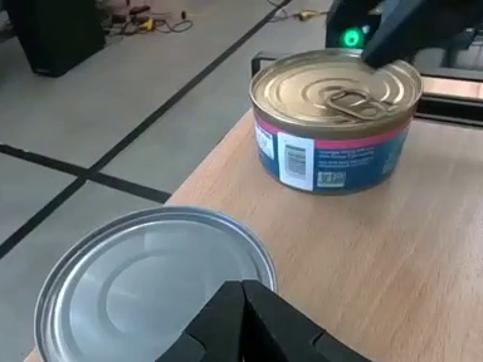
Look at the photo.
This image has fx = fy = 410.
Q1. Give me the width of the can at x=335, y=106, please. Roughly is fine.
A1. about 7 centimeters

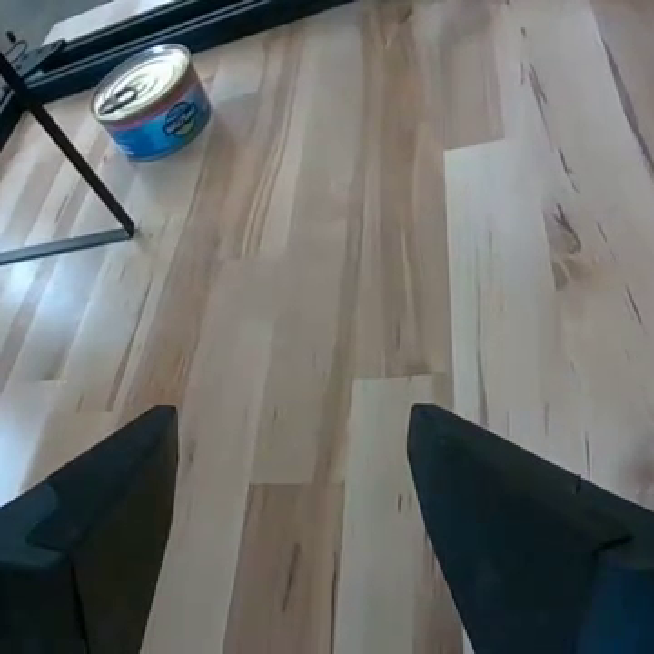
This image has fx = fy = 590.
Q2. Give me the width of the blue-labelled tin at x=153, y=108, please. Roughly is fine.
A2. about 8 centimeters

